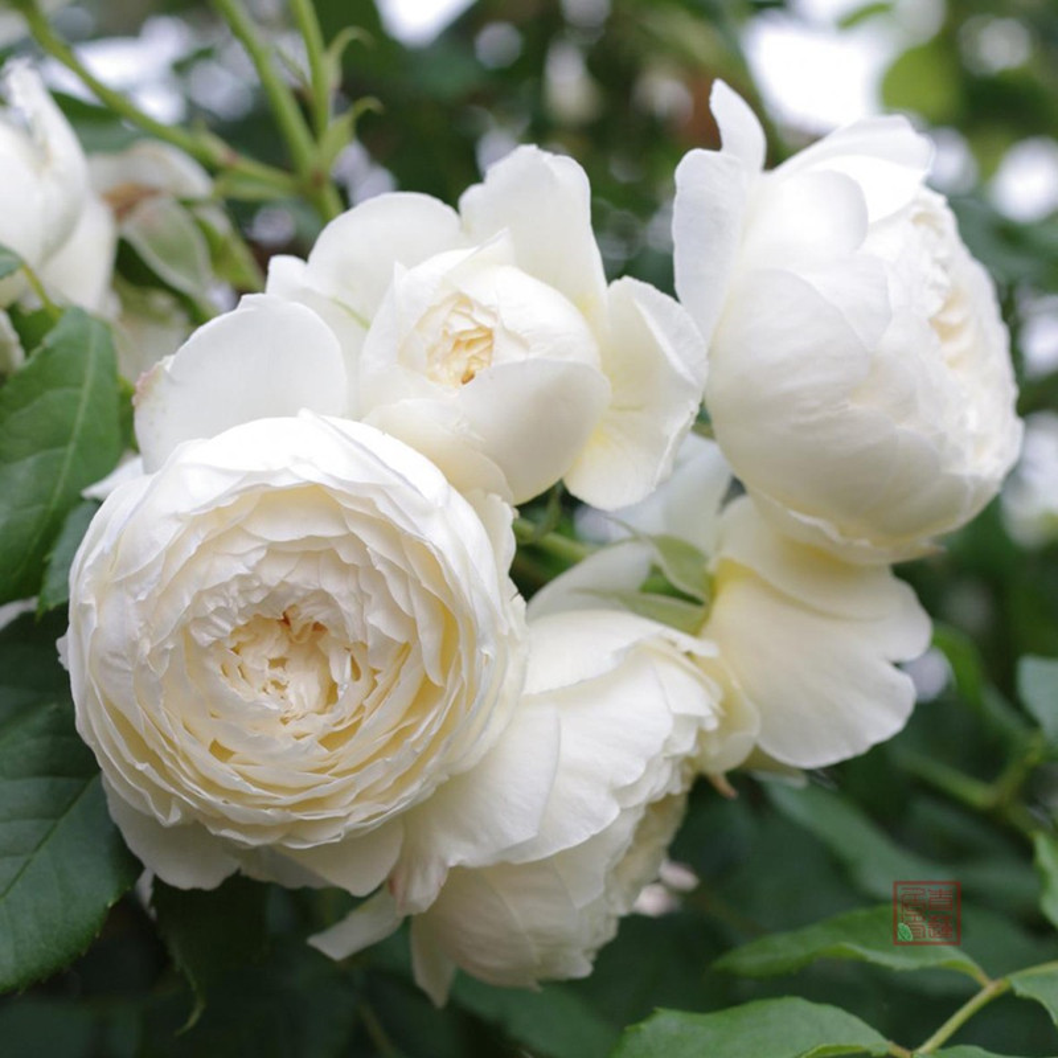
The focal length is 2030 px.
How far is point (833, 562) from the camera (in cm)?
41.1
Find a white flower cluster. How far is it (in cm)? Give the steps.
Pixel: (405, 482)
Edge pixels: (111, 807), (968, 259)
Apparent size = √((968 - 111)² + (807 - 259)²) = 1017 px
Physical size ≈ 18.6 cm
Depth = focal length × physical size / apparent size = 2030 × 18.6 / 1017 = 37.1 cm
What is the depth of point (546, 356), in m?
0.364
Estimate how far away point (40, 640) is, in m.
0.398
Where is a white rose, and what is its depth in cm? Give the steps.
Pixel: (300, 659)
Edge pixels: (165, 464), (439, 869)
Apparent size = √((439 - 165)² + (869 - 464)²) = 489 px
Physical size ≈ 8.4 cm
Depth = focal length × physical size / apparent size = 2030 × 8.4 / 489 = 34.9 cm
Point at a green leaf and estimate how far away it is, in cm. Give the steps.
Pixel: (844, 944)
Edge pixels: (717, 960), (966, 955)
Apparent size = √((966 - 717)² + (960 - 955)²) = 249 px
Physical size ≈ 5.1 cm
Depth = focal length × physical size / apparent size = 2030 × 5.1 / 249 = 41.6 cm
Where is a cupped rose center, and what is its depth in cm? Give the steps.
Pixel: (287, 664)
Edge pixels: (225, 650), (355, 679)
Apparent size = √((355 - 225)² + (679 - 650)²) = 133 px
Physical size ≈ 2.3 cm
Depth = focal length × physical size / apparent size = 2030 × 2.3 / 133 = 35.1 cm
